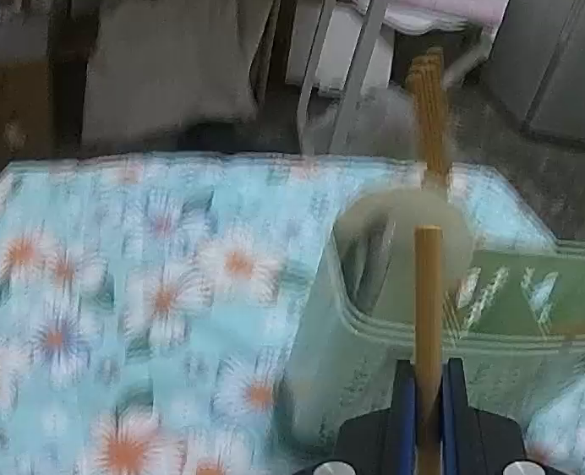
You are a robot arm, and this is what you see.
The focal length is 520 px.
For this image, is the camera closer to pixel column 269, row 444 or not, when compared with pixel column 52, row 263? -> yes
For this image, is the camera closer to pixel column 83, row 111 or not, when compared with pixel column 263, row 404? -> no
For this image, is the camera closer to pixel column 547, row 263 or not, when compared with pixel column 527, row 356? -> no
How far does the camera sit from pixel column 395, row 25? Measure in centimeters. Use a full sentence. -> The z-distance from the camera to pixel column 395, row 25 is 170.6 centimeters.
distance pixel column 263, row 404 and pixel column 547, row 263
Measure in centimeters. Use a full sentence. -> Measured in 3D, the distance from pixel column 263, row 404 to pixel column 547, row 263 is 19.3 centimeters.
